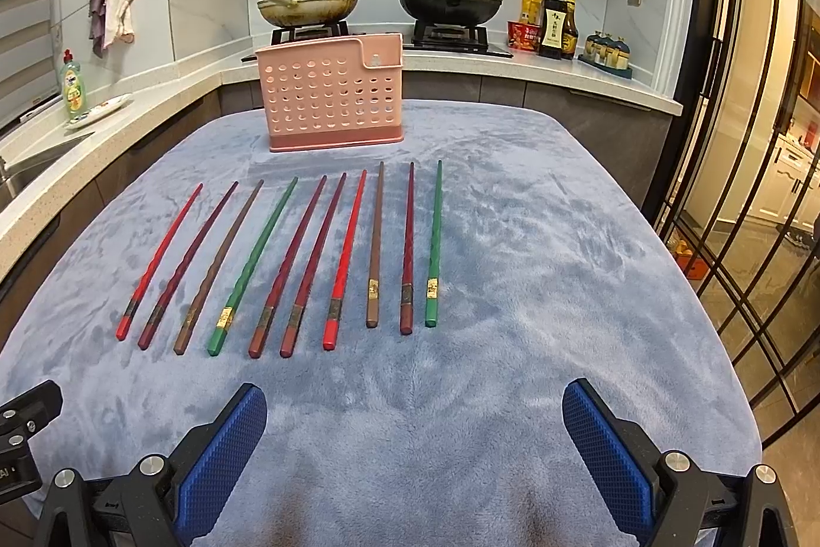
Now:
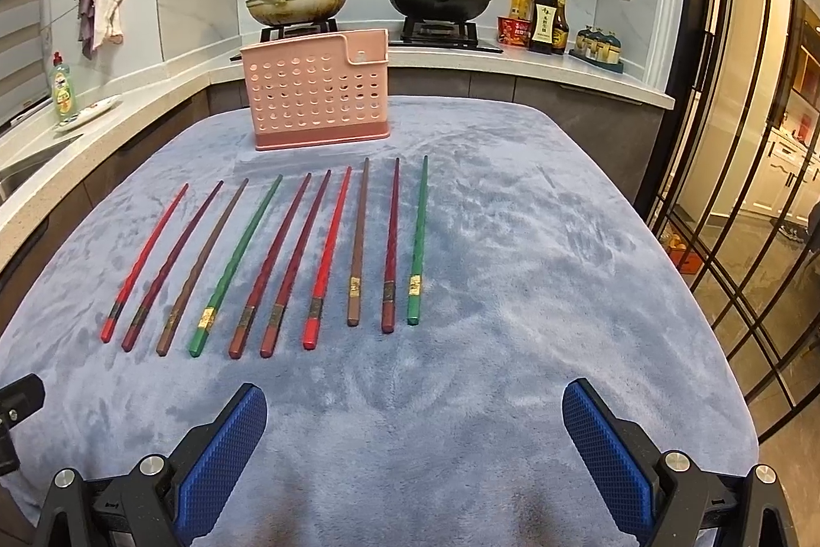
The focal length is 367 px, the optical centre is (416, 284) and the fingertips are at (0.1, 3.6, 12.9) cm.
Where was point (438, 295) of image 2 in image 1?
[455, 298]
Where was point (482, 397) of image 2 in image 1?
[498, 398]
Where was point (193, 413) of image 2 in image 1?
[212, 411]
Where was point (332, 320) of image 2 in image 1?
[351, 322]
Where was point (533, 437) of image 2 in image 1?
[547, 437]
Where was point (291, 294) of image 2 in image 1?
[310, 295]
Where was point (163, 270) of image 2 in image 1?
[179, 269]
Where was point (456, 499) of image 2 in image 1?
[474, 497]
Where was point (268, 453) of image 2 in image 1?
[289, 451]
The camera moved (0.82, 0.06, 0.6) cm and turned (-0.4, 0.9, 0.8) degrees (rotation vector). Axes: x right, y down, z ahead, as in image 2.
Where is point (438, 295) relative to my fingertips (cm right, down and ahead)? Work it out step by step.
Same point in image 1: (455, 298)
Lens distortion: small
Without the rotation = (455, 298) rotated by (0.4, -0.9, -0.8) degrees = (449, 295)
Shift in x = 449 - 438 = 11 px
Pixels from centre = 449 - 416 = 33 px
Depth = (focal length × move right - pixels from centre × move ahead) / shift = (367 × 0.82 - 33 × 0.6) / 11 = (300.94 - 19.8) / 11 = 281.14 / 11 = 25.6 cm
Right of the camera = (x - centre x) × depth / focal length = (438 - 416) × 25.6 / 367 = 1.5 cm
Down from the camera = (y - centre y) × depth / focal length = (295 - 284) × 25.6 / 367 = 0.8 cm
Offset = (right, down, depth) - fingertips = (1.5, 0.8, 25.6) - (0.1, 3.6, 12.9) = (1.4, -2.8, 12.7) cm
Would the fingertips close on that exact spot? no
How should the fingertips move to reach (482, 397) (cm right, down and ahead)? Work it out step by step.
Same point in image 1: (498, 398)
Lens distortion: too large to triangulate
Estimated depth ≈ 19.3 cm
Right of the camera ≈ 3.6 cm
Down from the camera ≈ 6.2 cm
Offset = (right, down, depth) - fingertips = (3.6, 6.2, 19.3) - (0.1, 3.6, 12.9) = (3.5, 2.6, 6.4) cm
Would the fingertips close on that exact spot? no
